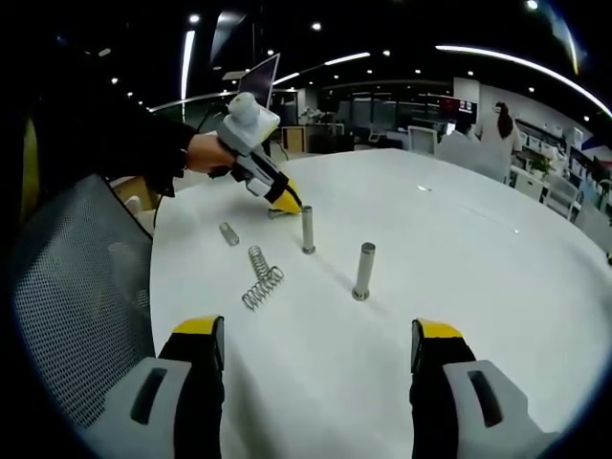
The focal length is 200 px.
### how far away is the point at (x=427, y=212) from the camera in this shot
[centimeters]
34.3

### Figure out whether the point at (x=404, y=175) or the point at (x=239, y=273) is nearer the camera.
point at (x=239, y=273)

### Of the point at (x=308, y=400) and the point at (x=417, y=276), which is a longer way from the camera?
point at (x=417, y=276)

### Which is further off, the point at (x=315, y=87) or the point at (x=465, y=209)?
point at (x=315, y=87)

